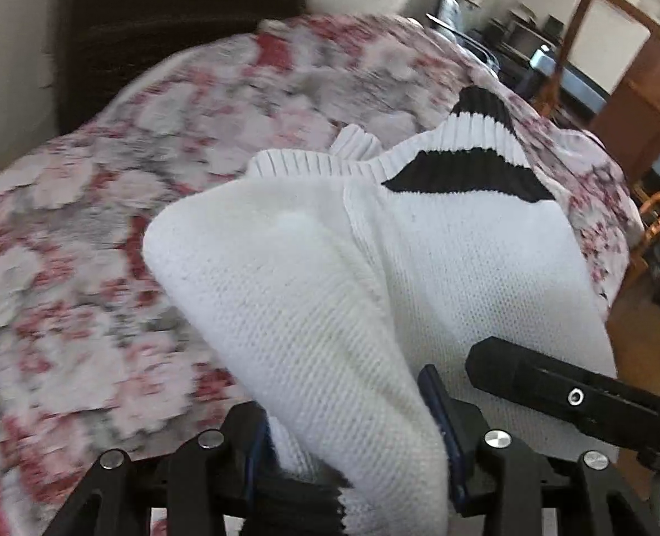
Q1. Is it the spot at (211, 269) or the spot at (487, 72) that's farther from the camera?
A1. spot at (487, 72)

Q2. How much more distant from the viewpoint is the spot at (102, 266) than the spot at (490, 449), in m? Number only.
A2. 0.246

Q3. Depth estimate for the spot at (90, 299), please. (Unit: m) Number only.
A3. 0.288

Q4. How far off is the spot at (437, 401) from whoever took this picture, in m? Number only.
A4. 0.090

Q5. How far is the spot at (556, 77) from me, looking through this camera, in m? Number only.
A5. 0.743

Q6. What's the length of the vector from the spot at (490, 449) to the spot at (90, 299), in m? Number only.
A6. 0.360

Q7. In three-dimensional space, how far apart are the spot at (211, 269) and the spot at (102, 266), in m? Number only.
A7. 0.314

